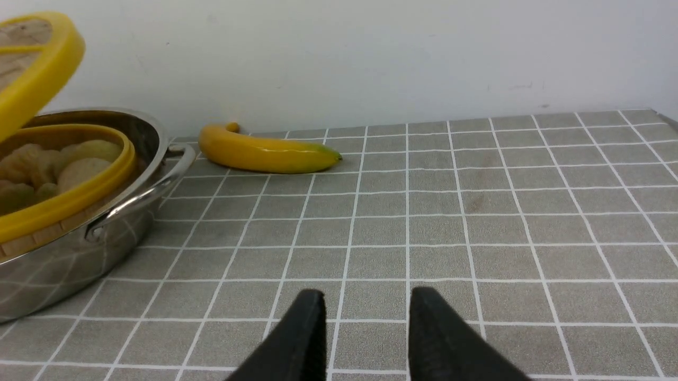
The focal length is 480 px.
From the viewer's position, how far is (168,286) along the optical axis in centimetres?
35.1

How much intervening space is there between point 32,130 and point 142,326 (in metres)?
0.204

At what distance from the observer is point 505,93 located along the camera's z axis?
50.6cm

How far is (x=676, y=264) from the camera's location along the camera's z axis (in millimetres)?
315

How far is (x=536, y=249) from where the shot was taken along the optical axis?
342mm

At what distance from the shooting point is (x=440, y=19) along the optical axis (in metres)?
0.465

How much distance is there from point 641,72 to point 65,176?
53.6 centimetres

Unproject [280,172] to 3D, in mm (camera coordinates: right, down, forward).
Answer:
(-56, -21, 465)

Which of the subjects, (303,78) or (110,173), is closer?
(110,173)

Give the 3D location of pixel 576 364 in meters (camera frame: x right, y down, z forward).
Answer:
(0.130, 0.094, 0.264)

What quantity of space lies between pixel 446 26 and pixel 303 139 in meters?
0.186

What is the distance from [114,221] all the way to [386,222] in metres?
0.199

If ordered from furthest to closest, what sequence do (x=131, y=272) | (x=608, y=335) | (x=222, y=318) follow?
(x=131, y=272)
(x=222, y=318)
(x=608, y=335)

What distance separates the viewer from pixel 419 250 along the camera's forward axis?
0.355m

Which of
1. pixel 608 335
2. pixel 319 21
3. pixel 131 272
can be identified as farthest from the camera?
pixel 319 21

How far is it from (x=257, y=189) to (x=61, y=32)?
0.656 feet

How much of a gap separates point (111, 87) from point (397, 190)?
1.128ft

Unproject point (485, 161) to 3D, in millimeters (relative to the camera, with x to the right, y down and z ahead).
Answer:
(136, -30, 445)

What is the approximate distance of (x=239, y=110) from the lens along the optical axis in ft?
1.775

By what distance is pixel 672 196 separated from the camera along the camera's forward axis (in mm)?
372

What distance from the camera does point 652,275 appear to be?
310mm

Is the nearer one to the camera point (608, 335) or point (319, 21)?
point (608, 335)

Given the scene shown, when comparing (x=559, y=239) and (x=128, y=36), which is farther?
(x=128, y=36)
